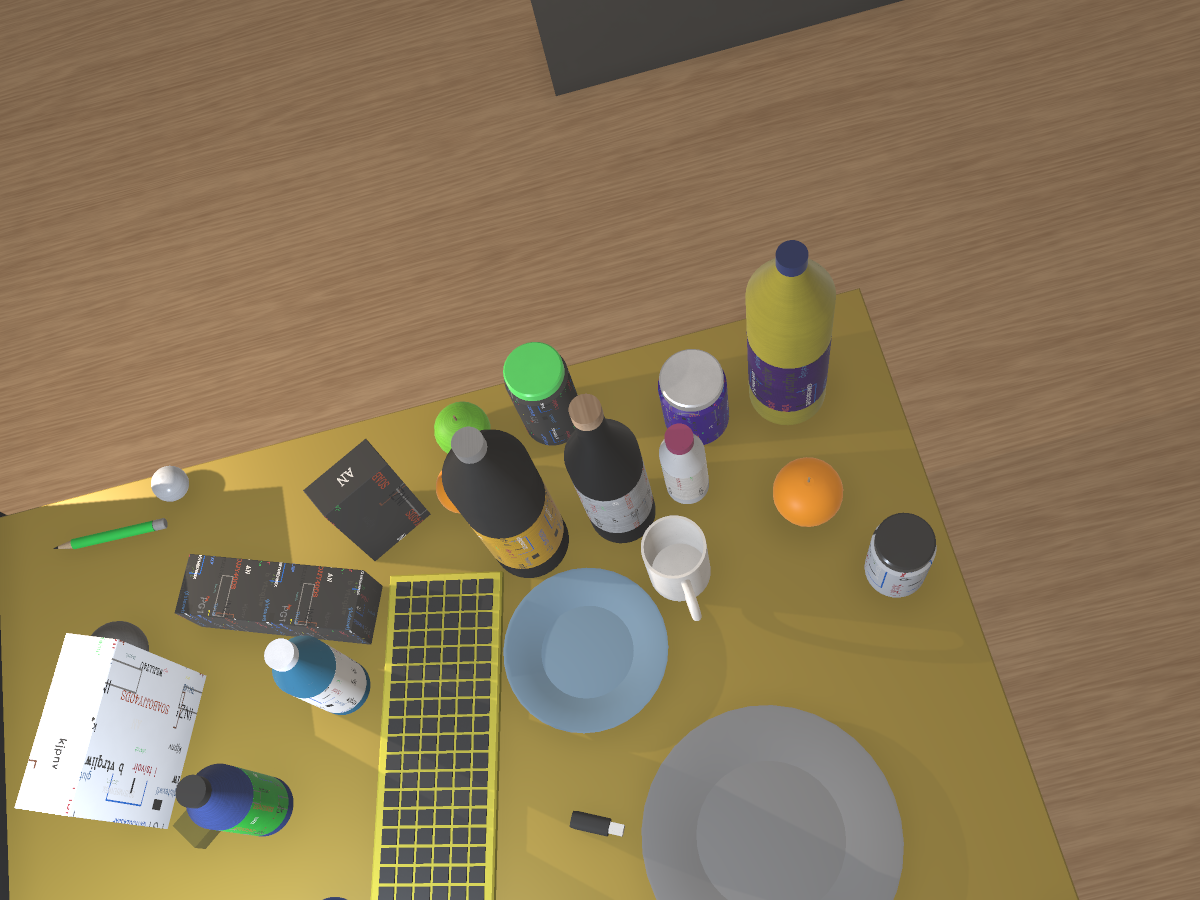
In camera coordinates, the plate located at (771,813) has a depth of 4.0 feet.
In camera coordinates, the bottle located at (684,464) has a depth of 4.1 feet.
In camera coordinates, the spot at pixel (749,816) has a depth of 4.0 feet.
